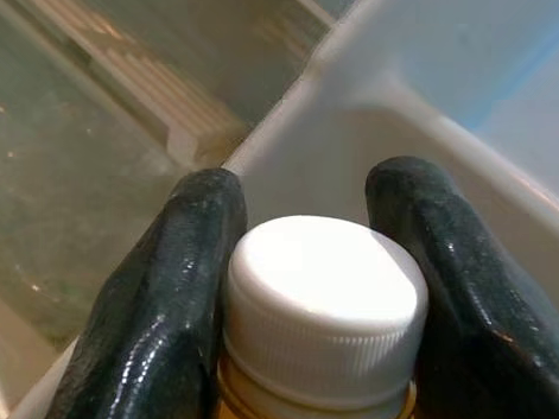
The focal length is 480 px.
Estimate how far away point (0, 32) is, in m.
0.424
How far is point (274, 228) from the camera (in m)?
0.075
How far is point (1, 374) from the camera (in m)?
0.389
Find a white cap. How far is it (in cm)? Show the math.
Position in the image: (328, 296)
Edge pixels: (227, 307), (418, 345)
Size in the image = sqrt((418 - 227)^2 + (345 - 307)^2) = 195 px
Real size: about 2.6 cm
Depth = focal length * real size / size in the image = 480 * 2.6 / 195 = 6.4 cm
